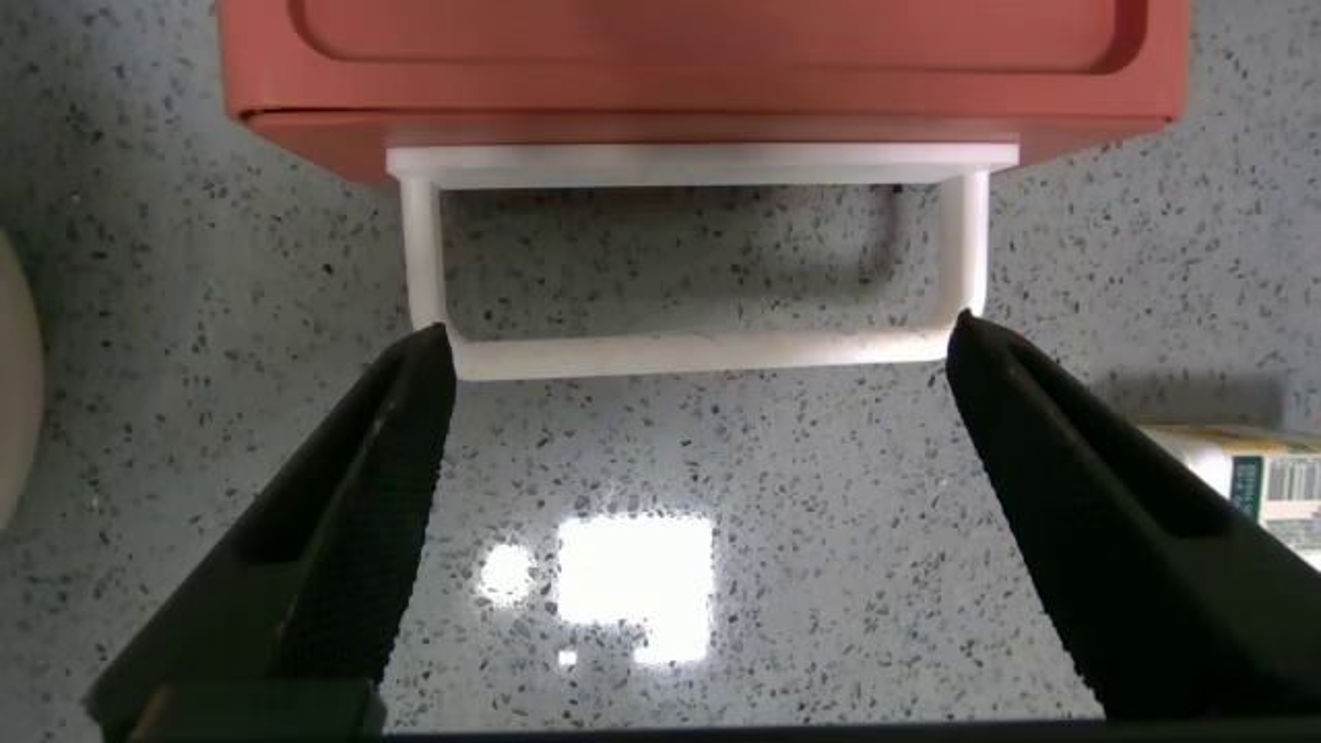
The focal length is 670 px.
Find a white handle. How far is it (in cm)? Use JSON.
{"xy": [574, 166], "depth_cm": 14.9}
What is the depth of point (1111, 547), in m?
0.077
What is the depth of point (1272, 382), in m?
0.241
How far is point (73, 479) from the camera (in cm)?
19.4
